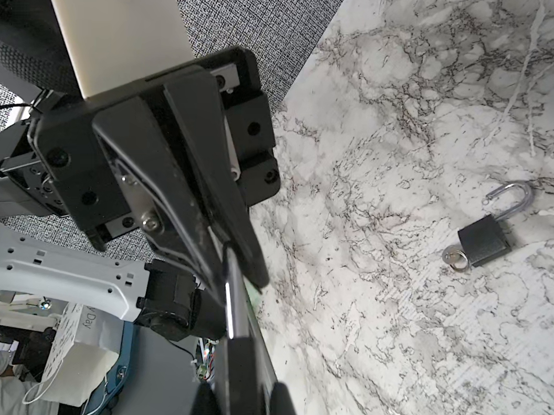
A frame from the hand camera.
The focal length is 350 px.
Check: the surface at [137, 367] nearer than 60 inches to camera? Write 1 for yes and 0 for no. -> 1
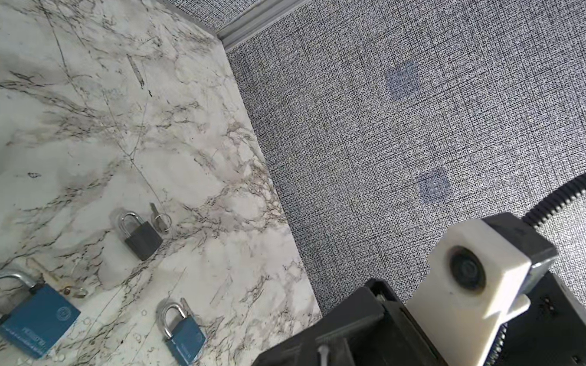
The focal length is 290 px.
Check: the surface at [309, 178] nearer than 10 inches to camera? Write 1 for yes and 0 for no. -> 0
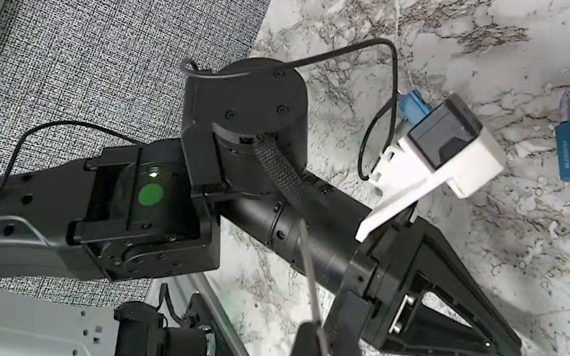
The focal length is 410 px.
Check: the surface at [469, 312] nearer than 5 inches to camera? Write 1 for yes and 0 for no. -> 0
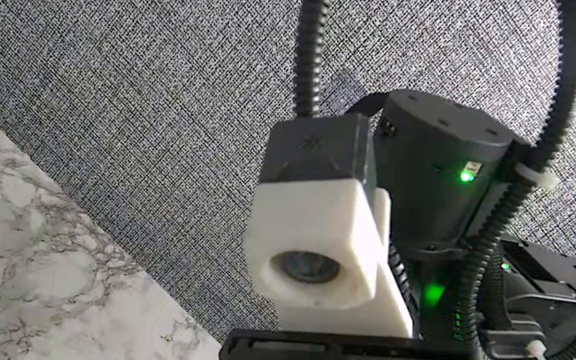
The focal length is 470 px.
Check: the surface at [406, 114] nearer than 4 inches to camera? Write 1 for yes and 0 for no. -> 0
